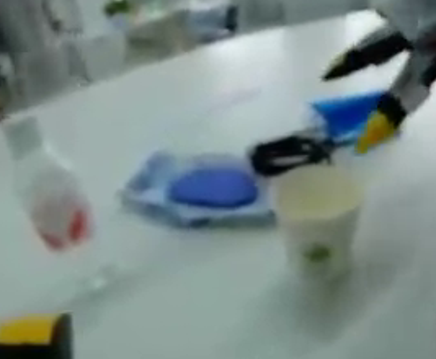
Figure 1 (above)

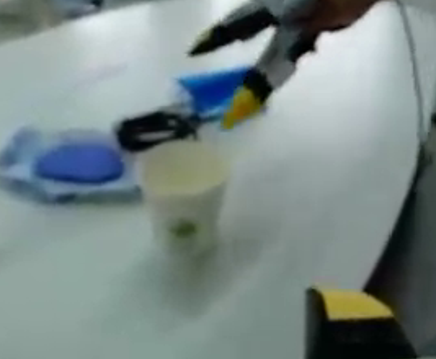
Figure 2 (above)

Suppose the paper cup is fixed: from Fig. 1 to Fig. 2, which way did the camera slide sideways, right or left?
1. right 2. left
1.
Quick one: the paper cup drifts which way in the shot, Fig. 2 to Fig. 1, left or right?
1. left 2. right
2.
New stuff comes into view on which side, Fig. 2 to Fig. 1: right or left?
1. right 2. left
2.
